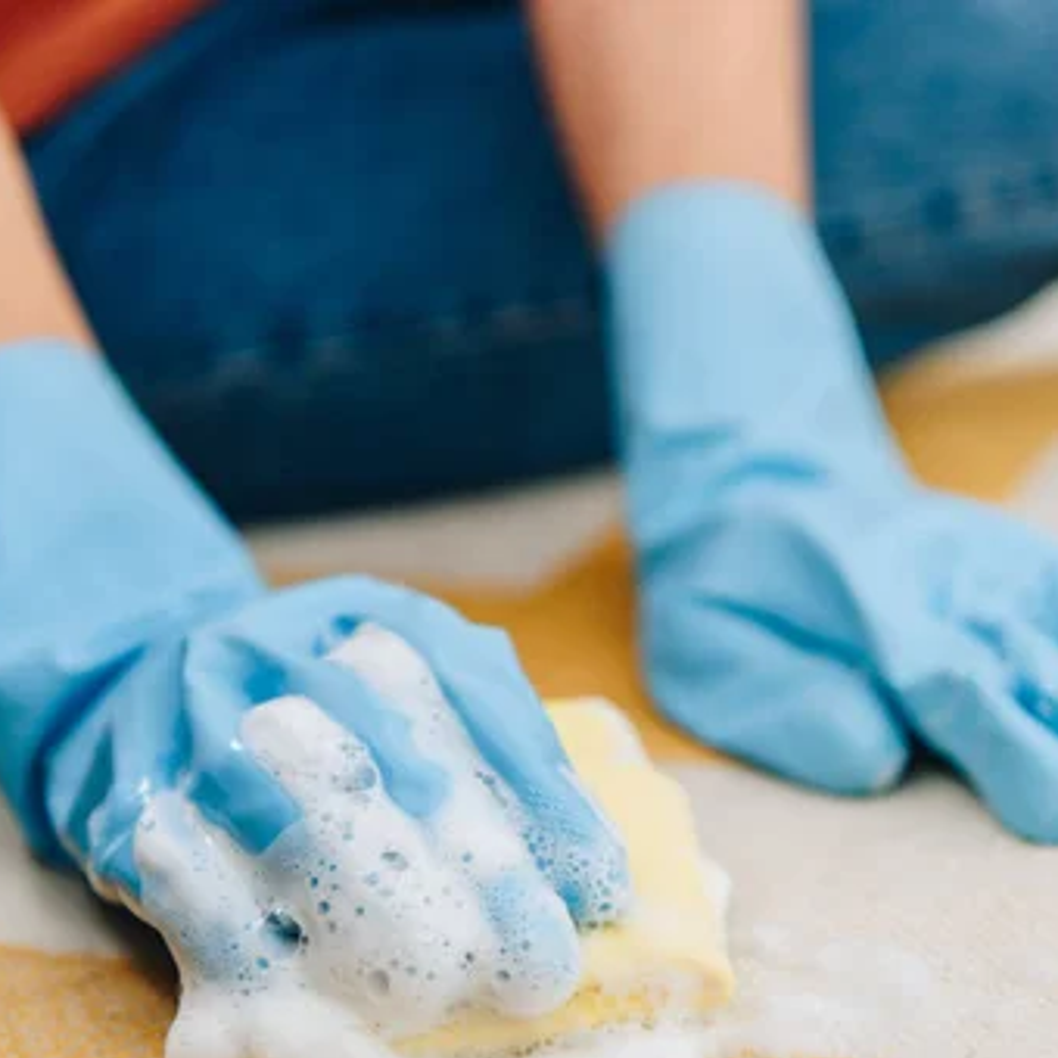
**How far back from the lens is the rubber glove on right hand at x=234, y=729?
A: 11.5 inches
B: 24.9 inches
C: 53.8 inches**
B

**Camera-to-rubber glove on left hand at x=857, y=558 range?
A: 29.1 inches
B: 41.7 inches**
A

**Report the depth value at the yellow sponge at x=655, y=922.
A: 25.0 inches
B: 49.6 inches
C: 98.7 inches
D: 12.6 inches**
A

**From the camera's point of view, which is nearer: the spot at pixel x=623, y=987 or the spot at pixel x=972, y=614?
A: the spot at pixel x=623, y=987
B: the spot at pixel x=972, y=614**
A

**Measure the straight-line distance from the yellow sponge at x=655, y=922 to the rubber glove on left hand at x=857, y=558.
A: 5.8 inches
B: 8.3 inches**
A

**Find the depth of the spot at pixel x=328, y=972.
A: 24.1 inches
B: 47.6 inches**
A

